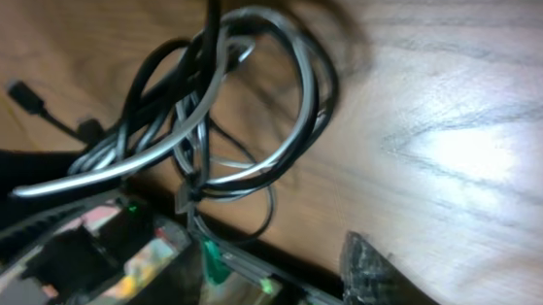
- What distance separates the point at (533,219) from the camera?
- Somewhere near 0.151 meters.
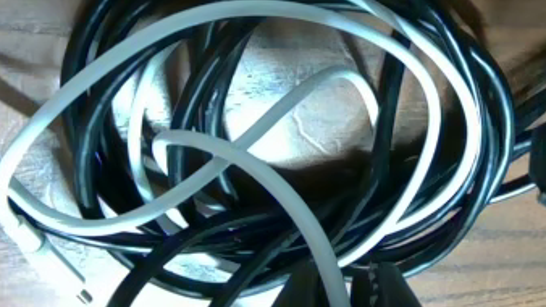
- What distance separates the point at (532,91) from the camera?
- Somewhere near 0.147 meters.
